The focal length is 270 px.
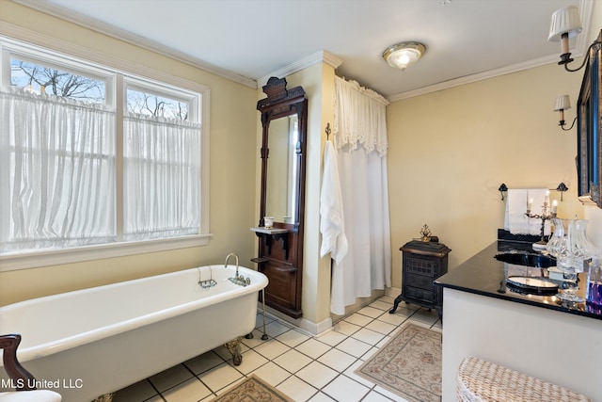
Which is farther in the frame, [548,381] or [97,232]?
[97,232]

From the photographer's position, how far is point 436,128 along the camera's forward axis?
10.8ft

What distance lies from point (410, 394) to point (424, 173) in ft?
7.85

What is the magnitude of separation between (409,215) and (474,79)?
1.68m

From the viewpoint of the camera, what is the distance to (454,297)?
54.3 inches

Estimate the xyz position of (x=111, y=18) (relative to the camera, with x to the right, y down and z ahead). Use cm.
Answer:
(-149, -144, 215)

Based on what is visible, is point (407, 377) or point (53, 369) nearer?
point (53, 369)

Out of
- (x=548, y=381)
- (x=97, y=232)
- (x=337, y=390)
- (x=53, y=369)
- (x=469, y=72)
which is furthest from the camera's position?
(x=469, y=72)

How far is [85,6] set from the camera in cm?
201

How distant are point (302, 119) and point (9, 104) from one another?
2.21 m

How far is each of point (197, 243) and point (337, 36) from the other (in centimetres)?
240

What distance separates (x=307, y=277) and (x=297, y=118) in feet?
5.32

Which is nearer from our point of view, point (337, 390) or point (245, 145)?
point (337, 390)

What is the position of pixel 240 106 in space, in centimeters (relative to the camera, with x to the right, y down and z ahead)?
(-72, -112, 324)

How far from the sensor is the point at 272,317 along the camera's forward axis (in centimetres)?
304

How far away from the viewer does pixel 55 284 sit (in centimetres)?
211

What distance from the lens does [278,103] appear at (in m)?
2.92

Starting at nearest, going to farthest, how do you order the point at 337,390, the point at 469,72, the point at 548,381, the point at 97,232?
the point at 548,381, the point at 337,390, the point at 97,232, the point at 469,72

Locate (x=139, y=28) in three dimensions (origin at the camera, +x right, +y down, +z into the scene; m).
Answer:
(-1.35, -1.44, 2.29)

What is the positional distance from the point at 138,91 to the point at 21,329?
2.05 metres

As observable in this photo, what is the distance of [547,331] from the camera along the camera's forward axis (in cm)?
115

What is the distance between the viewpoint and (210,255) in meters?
3.03

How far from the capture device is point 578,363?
1.08 m
